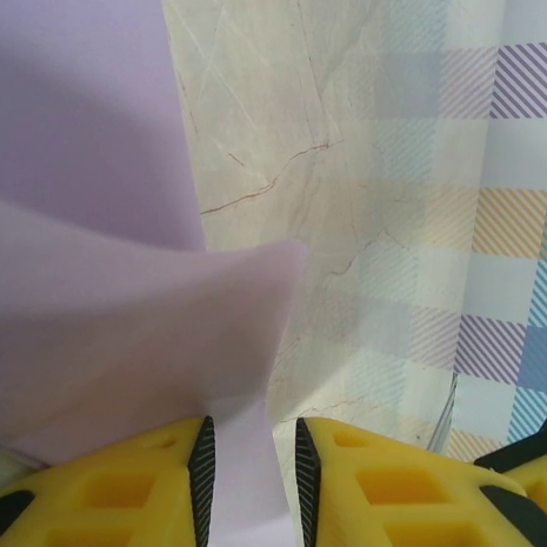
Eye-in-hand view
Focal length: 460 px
Q1. How far is the paper at [33, 218] from the end of the gripper fingers? No need to be exact.
A1. 6 cm

